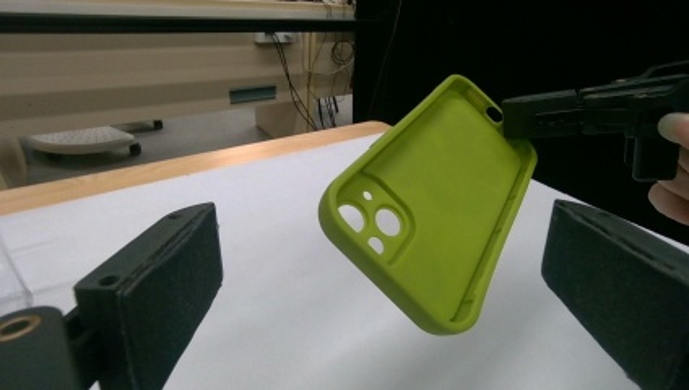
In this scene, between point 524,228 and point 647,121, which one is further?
point 524,228

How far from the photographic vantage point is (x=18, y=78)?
105.4 cm

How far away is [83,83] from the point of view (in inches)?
45.38

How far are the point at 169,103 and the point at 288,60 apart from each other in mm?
509

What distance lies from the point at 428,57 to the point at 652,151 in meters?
1.328

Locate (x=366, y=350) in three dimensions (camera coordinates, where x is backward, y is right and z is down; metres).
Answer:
(-0.246, 0.015, 0.109)

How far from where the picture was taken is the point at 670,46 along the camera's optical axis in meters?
0.789

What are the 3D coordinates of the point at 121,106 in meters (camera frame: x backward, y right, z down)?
(-1.249, -0.801, -0.314)

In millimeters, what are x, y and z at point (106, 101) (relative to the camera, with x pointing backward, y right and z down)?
(-1215, -831, -322)

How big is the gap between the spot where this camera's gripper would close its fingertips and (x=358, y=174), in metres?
0.040

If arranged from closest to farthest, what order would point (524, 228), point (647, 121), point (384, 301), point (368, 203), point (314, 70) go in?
point (368, 203) → point (647, 121) → point (384, 301) → point (524, 228) → point (314, 70)

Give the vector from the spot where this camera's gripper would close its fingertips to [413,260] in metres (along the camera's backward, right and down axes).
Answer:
(-0.030, 0.018, 0.020)

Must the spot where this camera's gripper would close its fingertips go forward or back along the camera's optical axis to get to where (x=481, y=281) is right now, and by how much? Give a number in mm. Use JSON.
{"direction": "forward", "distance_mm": 31}

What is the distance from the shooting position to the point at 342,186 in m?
0.137

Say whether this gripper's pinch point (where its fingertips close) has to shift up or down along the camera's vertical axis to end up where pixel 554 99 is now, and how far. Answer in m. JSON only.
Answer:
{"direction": "up", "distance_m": 0.062}

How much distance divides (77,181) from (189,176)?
0.467 feet

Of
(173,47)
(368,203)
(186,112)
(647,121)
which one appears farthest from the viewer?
(186,112)

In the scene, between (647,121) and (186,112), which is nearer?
(647,121)

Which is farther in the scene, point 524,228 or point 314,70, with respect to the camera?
point 314,70

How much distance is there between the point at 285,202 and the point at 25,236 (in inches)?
9.30

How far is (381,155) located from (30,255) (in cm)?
31.9

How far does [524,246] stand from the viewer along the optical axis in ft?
1.175

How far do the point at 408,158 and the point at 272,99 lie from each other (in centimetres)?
150.0

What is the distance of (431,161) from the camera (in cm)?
18.0

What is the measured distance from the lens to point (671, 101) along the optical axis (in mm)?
167

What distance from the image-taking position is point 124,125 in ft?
6.128

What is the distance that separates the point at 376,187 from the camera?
15.4cm
